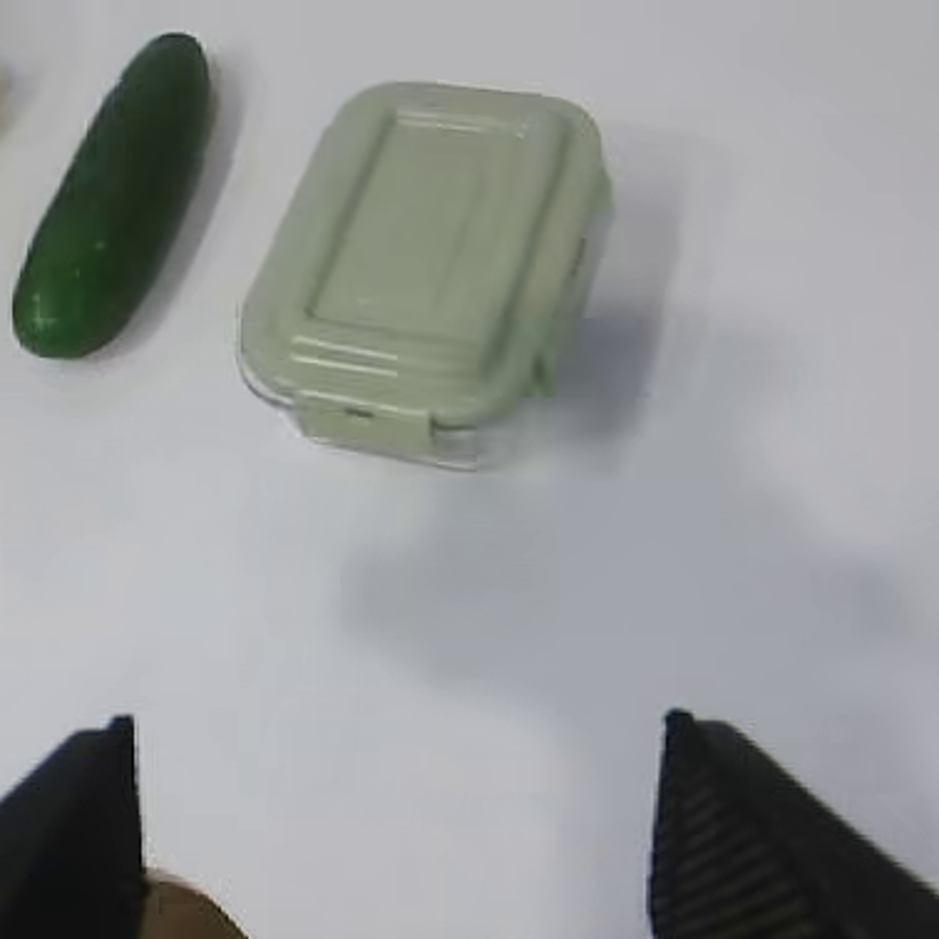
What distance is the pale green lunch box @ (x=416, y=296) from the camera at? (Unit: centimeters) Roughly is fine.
39 centimeters

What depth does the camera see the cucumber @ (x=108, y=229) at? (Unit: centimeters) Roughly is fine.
47 centimeters

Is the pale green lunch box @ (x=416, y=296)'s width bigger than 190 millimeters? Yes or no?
no

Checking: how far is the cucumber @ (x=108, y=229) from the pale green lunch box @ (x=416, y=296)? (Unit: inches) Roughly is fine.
6 inches

